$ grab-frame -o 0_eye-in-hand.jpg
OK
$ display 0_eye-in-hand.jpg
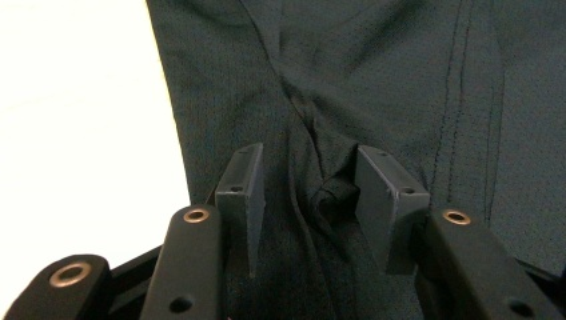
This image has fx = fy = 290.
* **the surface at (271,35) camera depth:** 5.3in
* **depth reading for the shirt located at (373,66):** 5.3in
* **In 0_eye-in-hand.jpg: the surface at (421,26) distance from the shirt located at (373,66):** 1.7in
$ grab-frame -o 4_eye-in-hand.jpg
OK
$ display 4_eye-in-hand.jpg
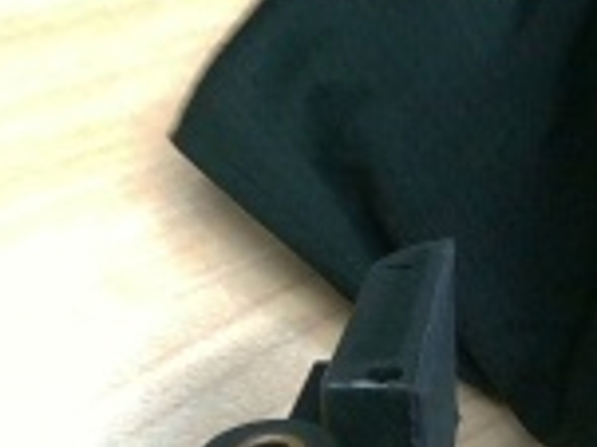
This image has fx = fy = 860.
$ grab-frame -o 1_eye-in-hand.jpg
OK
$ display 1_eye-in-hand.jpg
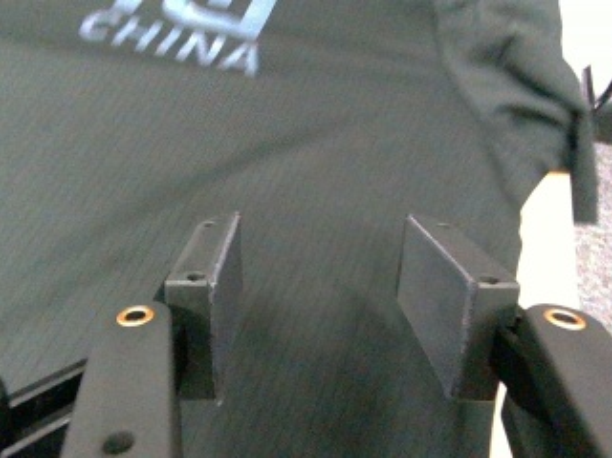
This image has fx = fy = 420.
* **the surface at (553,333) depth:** 2.6in
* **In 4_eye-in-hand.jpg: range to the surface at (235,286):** 5.6in
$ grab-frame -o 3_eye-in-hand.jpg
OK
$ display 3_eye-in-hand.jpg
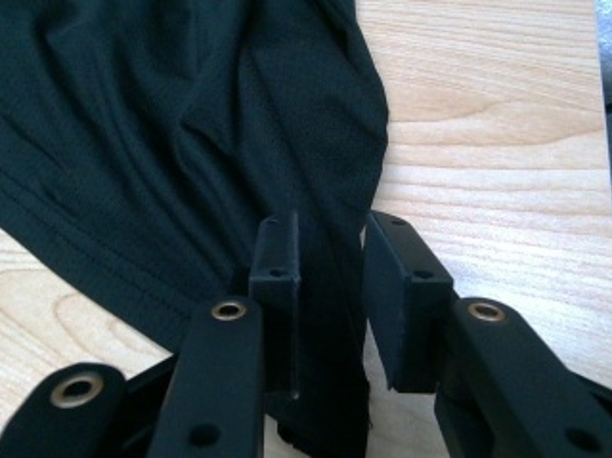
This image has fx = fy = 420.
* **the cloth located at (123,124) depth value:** 6.4in
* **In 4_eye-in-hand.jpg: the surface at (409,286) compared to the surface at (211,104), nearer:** the surface at (409,286)
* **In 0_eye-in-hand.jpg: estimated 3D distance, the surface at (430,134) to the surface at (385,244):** 2.4in
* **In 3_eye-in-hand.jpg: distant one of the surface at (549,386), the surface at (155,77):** the surface at (155,77)
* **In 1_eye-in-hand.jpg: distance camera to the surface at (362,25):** 8.0in
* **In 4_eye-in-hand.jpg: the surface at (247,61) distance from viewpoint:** 5.8in
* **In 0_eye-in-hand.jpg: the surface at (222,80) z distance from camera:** 4.6in
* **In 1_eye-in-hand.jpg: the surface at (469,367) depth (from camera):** 3.1in
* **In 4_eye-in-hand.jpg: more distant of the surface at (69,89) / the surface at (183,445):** the surface at (69,89)
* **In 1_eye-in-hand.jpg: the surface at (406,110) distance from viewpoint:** 7.6in
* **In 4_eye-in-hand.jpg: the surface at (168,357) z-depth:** 5.4in
